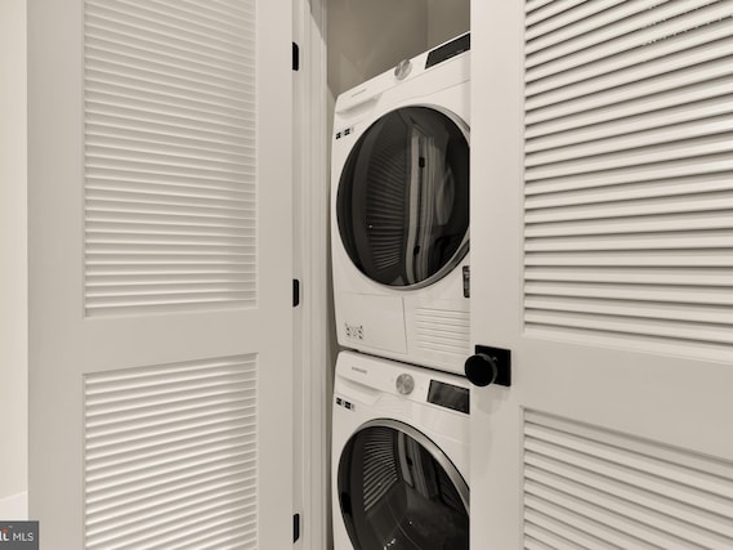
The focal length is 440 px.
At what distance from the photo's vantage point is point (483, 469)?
0.90 metres

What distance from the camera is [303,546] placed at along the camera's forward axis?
1.44 meters

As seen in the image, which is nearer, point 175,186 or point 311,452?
point 175,186

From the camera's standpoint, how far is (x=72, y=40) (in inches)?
39.3

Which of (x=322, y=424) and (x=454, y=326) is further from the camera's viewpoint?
(x=322, y=424)

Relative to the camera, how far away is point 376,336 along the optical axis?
1272 millimetres

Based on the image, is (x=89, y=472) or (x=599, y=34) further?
(x=89, y=472)

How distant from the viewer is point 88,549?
1.05m

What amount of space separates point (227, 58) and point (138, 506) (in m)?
1.21

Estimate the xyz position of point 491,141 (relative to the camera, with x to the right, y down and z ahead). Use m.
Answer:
(0.25, -0.27, 0.88)

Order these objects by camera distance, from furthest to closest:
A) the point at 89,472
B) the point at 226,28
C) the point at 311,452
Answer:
the point at 311,452, the point at 226,28, the point at 89,472

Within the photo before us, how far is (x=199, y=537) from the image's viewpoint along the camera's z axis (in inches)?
47.4

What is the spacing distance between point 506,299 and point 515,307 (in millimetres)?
24

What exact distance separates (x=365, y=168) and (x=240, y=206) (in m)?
0.38

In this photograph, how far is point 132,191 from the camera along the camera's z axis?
1.09 meters

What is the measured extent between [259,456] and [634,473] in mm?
981

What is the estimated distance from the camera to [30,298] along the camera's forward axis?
97 centimetres

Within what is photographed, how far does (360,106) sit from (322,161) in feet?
0.75

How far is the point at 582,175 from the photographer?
750mm

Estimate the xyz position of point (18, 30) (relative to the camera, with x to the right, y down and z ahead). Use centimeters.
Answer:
(-144, -101, 180)

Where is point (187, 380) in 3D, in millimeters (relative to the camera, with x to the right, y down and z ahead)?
(-484, 285, 1183)

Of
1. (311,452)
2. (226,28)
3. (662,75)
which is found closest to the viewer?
(662,75)

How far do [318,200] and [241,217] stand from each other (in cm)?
29
